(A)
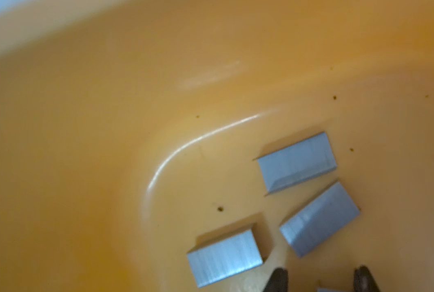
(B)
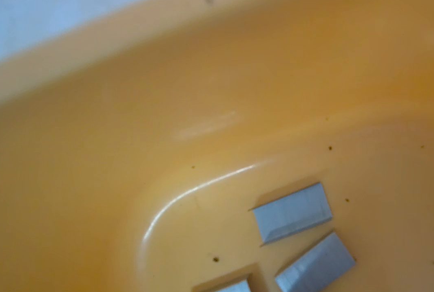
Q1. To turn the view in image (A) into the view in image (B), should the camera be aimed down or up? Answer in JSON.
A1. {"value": "up"}

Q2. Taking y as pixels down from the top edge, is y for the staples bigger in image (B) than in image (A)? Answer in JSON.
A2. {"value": "yes"}

